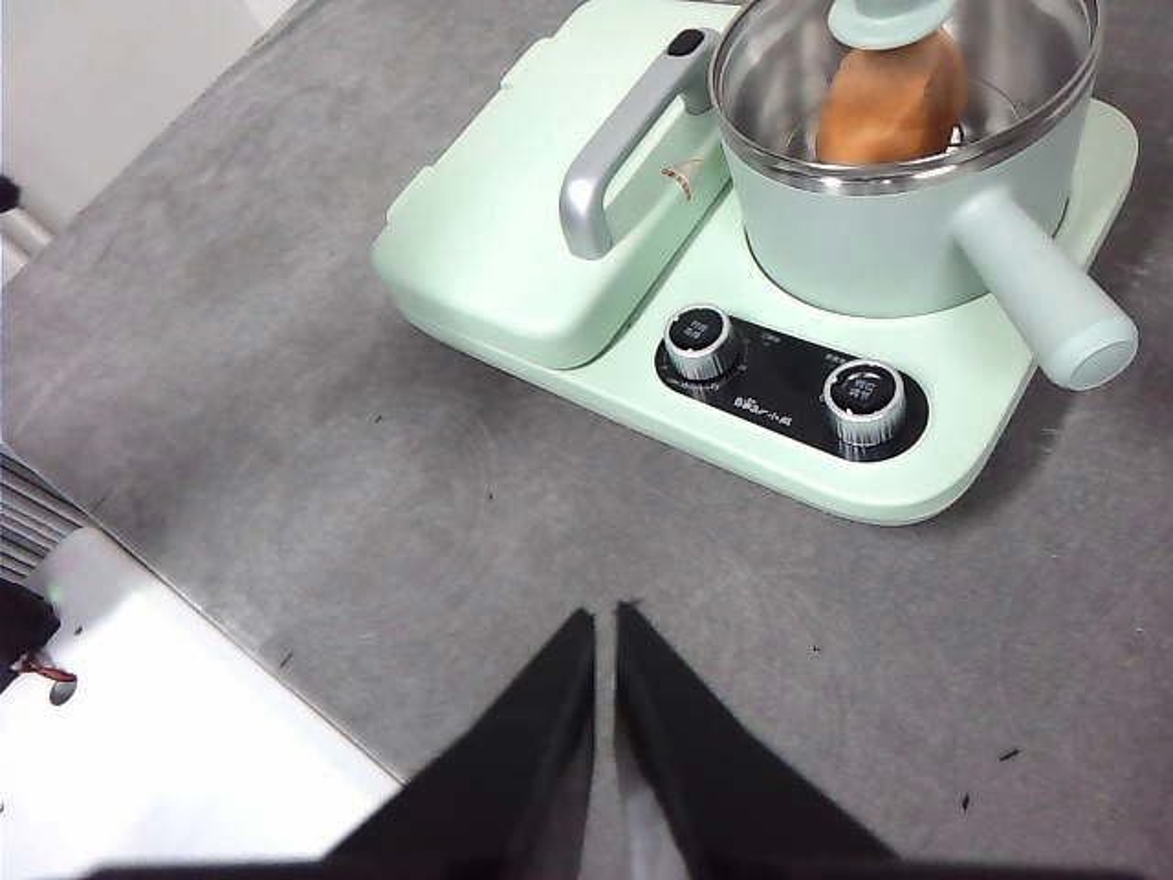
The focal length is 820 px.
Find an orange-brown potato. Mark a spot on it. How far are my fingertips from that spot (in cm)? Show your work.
Where the fingertips would meet: at (607, 635), depth ≈ 12.3 cm
Orange-brown potato: at (893, 109), depth ≈ 34.9 cm
Forward = object depth − fingertip depth = 34.9 − 12.3 = 22.6 cm
Right of the fingertips ≈ 12.2 cm
Down from the fingertips ≈ -16.7 cm
Straight-line distance = √(forward² + right² + down²) = √(22.6² + 12.2² + (-16.7)²) = 30.6 cm
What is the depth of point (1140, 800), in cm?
31.0
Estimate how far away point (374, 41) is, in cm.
79.6
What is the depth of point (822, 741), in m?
0.35
